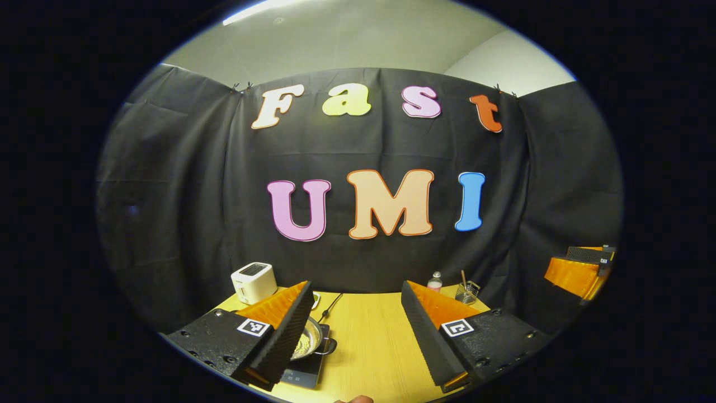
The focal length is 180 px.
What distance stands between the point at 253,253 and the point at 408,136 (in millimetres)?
961

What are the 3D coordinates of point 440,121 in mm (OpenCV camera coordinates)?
(356, -417, 645)

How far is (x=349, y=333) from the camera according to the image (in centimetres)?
46.4

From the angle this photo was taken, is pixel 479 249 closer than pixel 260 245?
Yes

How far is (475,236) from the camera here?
0.671 m

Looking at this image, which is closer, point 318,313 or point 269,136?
point 318,313

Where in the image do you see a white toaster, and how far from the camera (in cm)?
(253, 281), 56.1 cm

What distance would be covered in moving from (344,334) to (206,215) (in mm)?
871

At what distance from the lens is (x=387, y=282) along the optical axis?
28.55 inches

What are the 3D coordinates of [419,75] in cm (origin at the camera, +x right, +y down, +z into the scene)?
(30.4, -74.4, 63.8)

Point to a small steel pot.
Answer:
[306, 340]

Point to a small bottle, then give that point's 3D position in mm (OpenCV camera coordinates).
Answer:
[435,281], at (290, 331, 579)

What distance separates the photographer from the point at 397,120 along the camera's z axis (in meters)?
0.667

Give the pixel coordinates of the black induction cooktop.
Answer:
[303,374]

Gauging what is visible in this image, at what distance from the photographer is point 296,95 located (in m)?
0.702

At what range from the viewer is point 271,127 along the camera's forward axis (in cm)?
73.2

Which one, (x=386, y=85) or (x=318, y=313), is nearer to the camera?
(x=318, y=313)

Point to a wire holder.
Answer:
[468,291]

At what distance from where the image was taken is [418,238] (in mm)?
699

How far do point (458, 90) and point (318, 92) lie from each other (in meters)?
0.706

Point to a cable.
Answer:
[326,312]

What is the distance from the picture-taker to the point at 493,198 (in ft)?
2.108

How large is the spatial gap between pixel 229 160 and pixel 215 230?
16.80 inches
